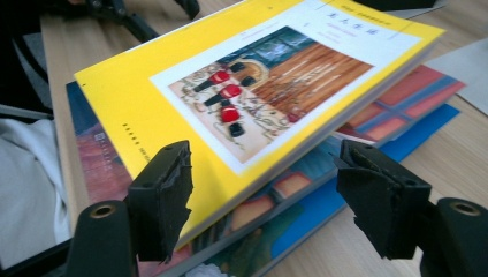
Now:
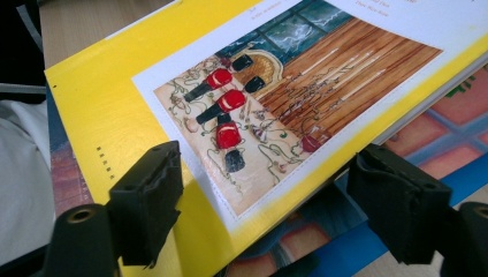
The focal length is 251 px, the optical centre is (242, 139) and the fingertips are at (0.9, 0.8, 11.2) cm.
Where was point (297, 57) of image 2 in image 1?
[279, 65]
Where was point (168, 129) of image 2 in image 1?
[181, 110]
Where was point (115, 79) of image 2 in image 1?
[133, 78]
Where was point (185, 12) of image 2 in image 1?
[190, 34]
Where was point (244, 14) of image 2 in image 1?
[237, 36]
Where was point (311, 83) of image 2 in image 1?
[290, 81]
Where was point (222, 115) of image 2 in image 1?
[225, 101]
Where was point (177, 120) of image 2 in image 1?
[188, 104]
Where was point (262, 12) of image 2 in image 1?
[250, 35]
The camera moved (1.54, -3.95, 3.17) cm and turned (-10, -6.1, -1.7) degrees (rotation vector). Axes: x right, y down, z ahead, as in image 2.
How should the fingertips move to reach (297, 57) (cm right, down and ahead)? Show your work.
In image 1: (279, 65)
Lens distortion: small
Without the rotation = (279, 65) rotated by (10, 6.1, 1.7) degrees = (314, 13)
Disparity in y = 13 - 57 = -44 px
Pixels from centre = 13 - 139 = -126 px
Depth = (focal length * move down - pixels from centre * move ahead) / disparity = (251 * (-3.95) - (-126) * 3.17) / (-44) = (-991.45 - (-399.42)) / (-44) = -592.03 / (-44) = 13.5 cm
Right of the camera = (x - centre x) * depth / focal length = (297 - 242) * 13.5 / 251 = 3.0 cm
Down from the camera = (y - centre y) * depth / focal length = (57 - 139) * 13.5 / 251 = -4.4 cm
Offset = (right, down, depth) - fingertips = (3.0, -4.4, 13.5) - (0.9, 0.8, 11.2) = (2.1, -5.2, 2.3) cm
Would closing now pinch that exact spot? no
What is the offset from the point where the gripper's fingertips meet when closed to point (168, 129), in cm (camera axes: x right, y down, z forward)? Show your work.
In image 1: (181, 110)
Lens distortion: small
Without the rotation = (181, 110) rotated by (10, 6.1, 1.7) degrees = (209, 64)
Disparity in y = 64 - 129 = -65 px
Pixels from centre = 64 - 139 = -75 px
Depth = (focal length * move down - pixels from centre * move ahead) / disparity = (251 * (-3.95) - (-75) * 3.17) / (-65) = (-991.45 - (-237.75)) / (-65) = -753.7 / (-65) = 11.6 cm
Right of the camera = (x - centre x) * depth / focal length = (168 - 242) * 11.6 / 251 = -3.4 cm
Down from the camera = (y - centre y) * depth / focal length = (129 - 139) * 11.6 / 251 = -0.5 cm
Offset = (right, down, depth) - fingertips = (-3.4, -0.5, 11.6) - (0.9, 0.8, 11.2) = (-4.3, -1.3, 0.4) cm
Would closing now pinch that exact spot? maybe
